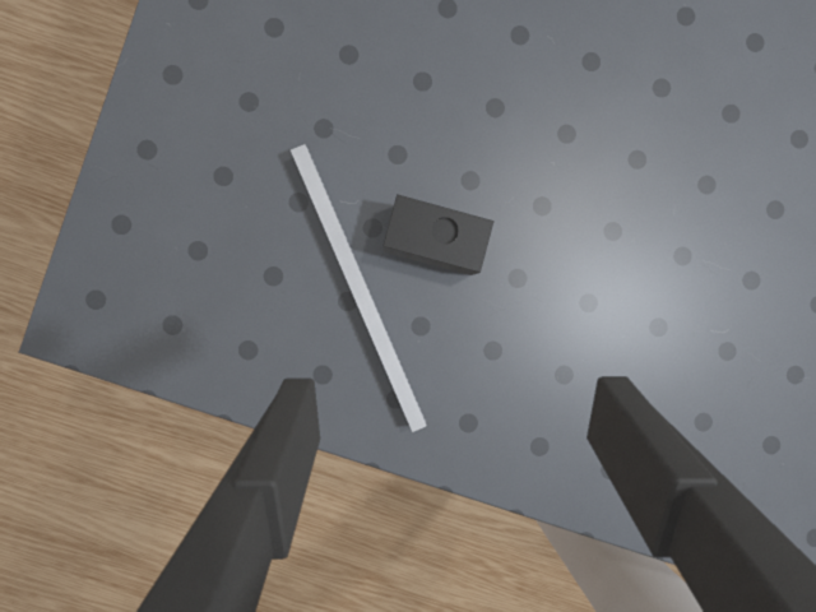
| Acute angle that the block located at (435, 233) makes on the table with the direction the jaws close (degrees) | 15° |
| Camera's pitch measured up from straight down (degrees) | 2° |
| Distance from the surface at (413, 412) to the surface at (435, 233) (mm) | 122 millimetres |
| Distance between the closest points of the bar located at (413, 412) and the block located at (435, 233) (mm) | 21 millimetres |
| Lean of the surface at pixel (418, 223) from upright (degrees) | 90° |
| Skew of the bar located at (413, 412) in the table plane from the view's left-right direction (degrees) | 67° |
